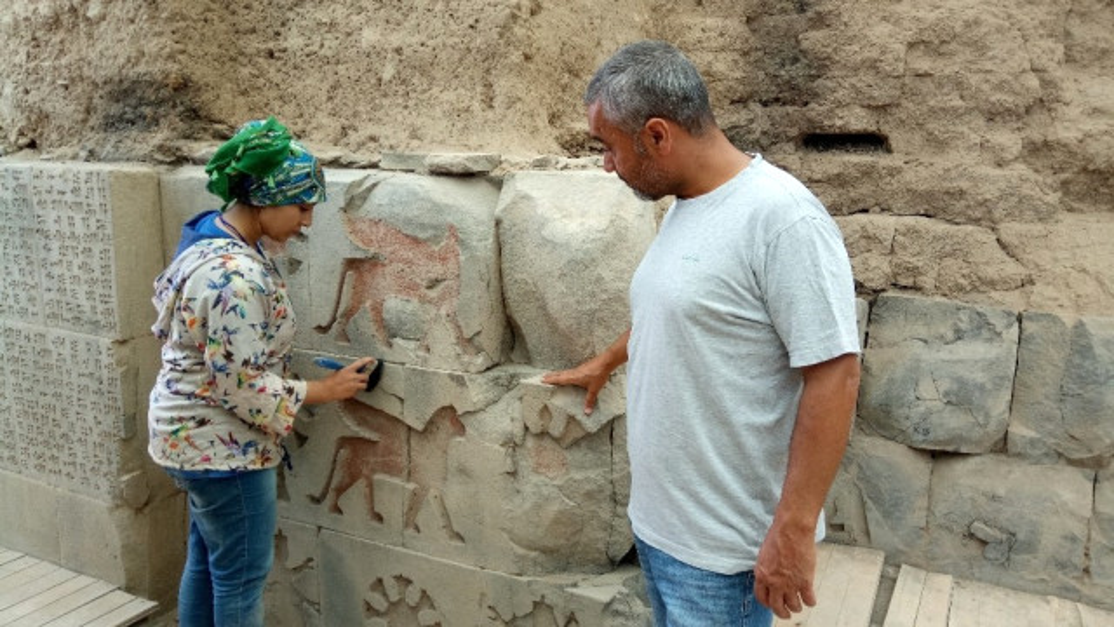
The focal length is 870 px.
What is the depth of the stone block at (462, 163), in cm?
258.0
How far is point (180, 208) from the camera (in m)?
3.111
